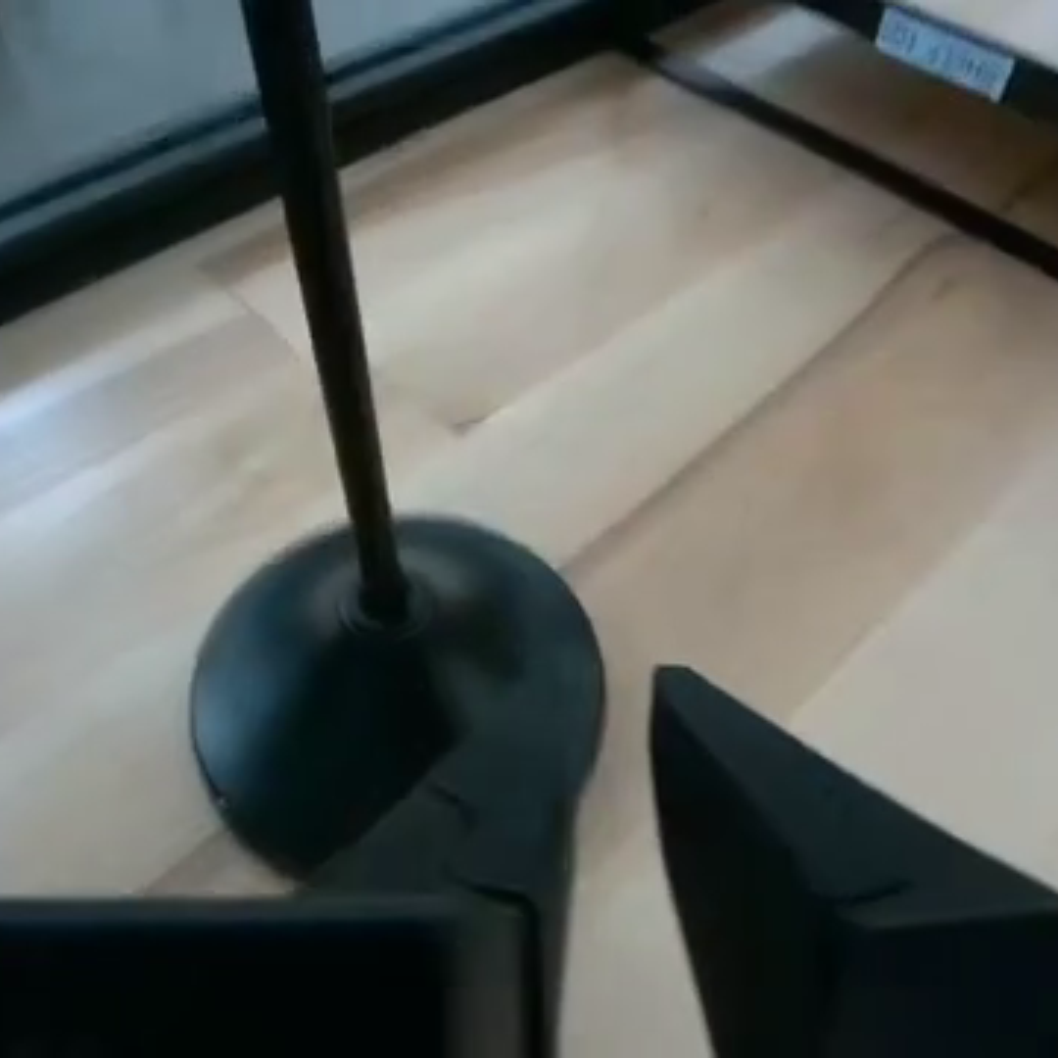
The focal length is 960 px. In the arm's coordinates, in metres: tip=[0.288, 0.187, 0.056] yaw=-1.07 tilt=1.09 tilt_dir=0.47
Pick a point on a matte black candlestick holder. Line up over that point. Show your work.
Matte black candlestick holder: pixel (398, 671)
Where the gripper would land: (580, 875)
Gap right in the picture ≈ -0.029 m
Gap up in the picture ≈ 0.027 m
Picture right, in the arm's axes = (cos(yaw), sin(yaw)) = (cos(-1.07), sin(-1.07)) = (0.480, -0.877)
Picture up, in the arm's axes = (-sin(yaw), cos(yaw)) = (0.877, 0.480)
Move = gap right · picture right + gap up · picture up = -0.029 · (0.480, -0.877) + 0.027 · (0.877, 0.480) = (0.010, 0.038) m
Goal = tip + move = (0.288, 0.187) + (0.010, 0.038) = (0.298, 0.225) m
Distance to move = √(0.010² + 0.038²) = 0.039 m
Lined up already (within 0.02 m)? 0.039 ≥ 0.02, so no
